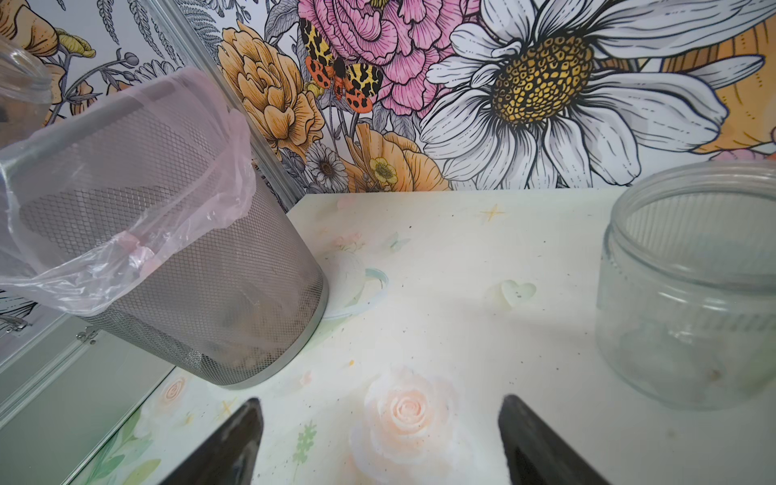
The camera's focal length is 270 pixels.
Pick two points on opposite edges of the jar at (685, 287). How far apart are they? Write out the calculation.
Real size ≈ 14.8 cm
Opposite edges: (685, 166), (685, 408)
Size in pixels = 408 - 166 = 242 px
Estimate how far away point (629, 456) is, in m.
0.176
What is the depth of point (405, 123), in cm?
43.9
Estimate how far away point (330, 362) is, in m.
0.326
